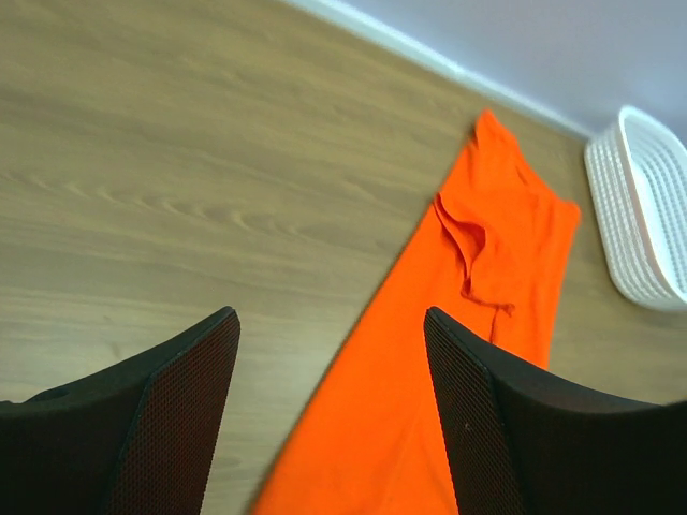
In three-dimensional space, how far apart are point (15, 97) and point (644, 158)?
About 95 centimeters.
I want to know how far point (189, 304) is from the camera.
It's 35 centimeters away.
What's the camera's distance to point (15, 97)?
Estimated at 34 centimeters.
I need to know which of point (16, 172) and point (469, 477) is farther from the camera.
It's point (16, 172).
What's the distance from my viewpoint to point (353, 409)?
Close to 39 centimeters.
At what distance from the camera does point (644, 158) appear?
It's about 79 centimeters away.
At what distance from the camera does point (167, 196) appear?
It's roughly 37 centimeters from the lens.
